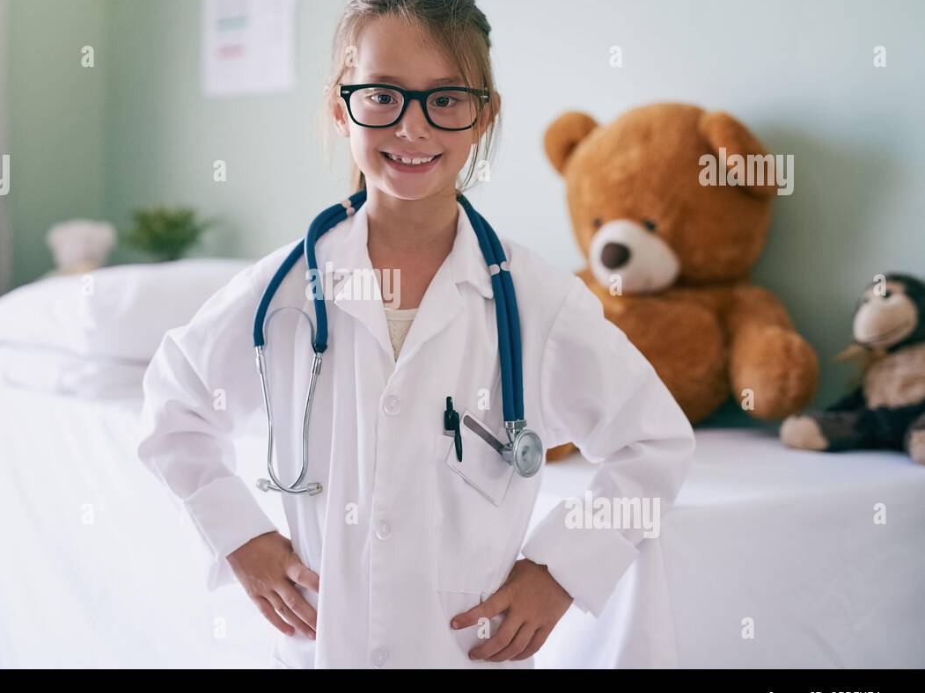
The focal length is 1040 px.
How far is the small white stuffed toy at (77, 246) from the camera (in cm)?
248.4
